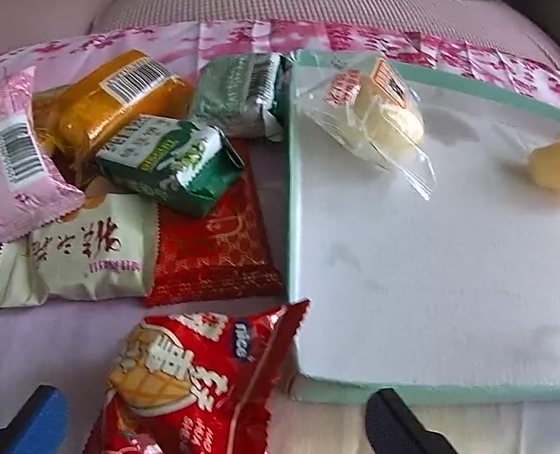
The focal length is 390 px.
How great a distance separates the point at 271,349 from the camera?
0.384ft

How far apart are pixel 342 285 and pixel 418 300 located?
0.04 meters

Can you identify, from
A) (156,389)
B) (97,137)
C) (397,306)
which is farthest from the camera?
(97,137)

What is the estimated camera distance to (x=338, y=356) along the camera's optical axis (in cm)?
15.4

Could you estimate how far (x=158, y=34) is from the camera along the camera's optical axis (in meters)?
0.35

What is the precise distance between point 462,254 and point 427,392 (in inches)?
3.36

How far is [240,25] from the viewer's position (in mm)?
368

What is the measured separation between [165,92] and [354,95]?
114 millimetres

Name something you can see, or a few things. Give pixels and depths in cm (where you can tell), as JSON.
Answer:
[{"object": "green-rimmed tray", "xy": [447, 390], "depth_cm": 13.3}, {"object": "green biscuit pack", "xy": [174, 165], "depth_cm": 16.9}, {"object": "clear-wrapped pastry", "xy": [377, 118]}, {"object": "orange packet", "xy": [123, 99], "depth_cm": 20.5}, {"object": "cream packet", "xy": [85, 257], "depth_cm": 15.9}]

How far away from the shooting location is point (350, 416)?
140 millimetres

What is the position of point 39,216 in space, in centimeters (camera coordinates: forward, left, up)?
(16.8, 11.9, 0.8)

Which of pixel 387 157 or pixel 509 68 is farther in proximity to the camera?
pixel 509 68

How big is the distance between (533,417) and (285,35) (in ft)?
1.18

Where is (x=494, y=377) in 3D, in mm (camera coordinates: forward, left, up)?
(151, -102, -64)

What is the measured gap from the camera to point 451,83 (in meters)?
0.28

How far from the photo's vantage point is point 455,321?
0.550 feet

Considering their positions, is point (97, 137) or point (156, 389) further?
point (97, 137)

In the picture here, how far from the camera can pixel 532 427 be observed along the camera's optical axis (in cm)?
13.6
